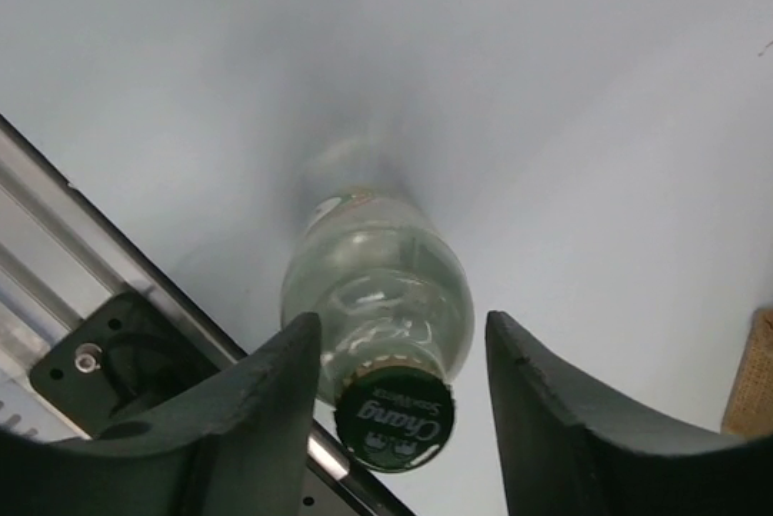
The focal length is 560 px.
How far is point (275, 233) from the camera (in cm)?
27.7
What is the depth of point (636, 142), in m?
0.285
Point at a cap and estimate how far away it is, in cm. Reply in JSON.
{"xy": [396, 412], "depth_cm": 12.1}
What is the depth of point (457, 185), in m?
0.281
